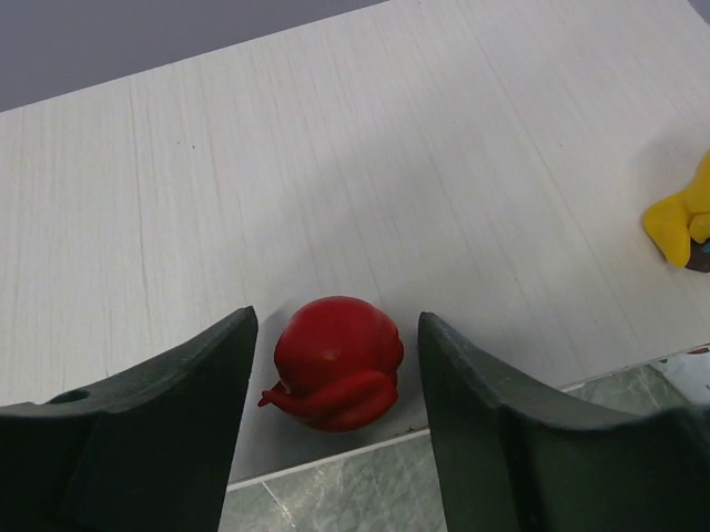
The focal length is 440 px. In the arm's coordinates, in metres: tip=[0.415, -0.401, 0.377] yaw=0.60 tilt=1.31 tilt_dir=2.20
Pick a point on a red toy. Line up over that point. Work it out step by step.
Red toy: at (337, 360)
Where the gripper would land: (336, 320)
Error right in the picture: about 0.006 m
Error up in the picture: about -0.023 m
Picture right, in the arm's axes = (cos(yaw), sin(yaw)) = (cos(0.60), sin(0.60)) = (0.825, 0.565)
Picture up, in the arm's axes = (-sin(yaw), cos(yaw)) = (-0.565, 0.825)
Move = error right * picture right + error up * picture up = 0.006 * (0.825, 0.565) + (-0.023) * (-0.565, 0.825) = (0.018, -0.016) m
Goal = tip + move = (0.415, -0.401) + (0.018, -0.016) = (0.433, -0.417) m
Length of the move = sqrt(0.018^2 + (-0.016)^2) = 0.024 m
Lined up before the move (within 0.02 m)? 0.024 >= 0.02, so no
